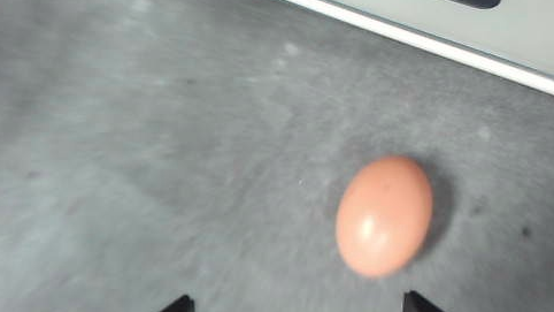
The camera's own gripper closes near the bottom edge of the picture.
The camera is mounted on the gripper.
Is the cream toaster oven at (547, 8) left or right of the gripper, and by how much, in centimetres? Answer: 9.2 right
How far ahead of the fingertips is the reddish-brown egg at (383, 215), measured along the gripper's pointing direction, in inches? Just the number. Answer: 4.4
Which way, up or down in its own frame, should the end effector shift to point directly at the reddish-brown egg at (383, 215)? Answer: down
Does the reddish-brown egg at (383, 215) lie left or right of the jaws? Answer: right
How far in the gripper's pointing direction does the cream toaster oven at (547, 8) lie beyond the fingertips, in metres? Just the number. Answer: 0.101
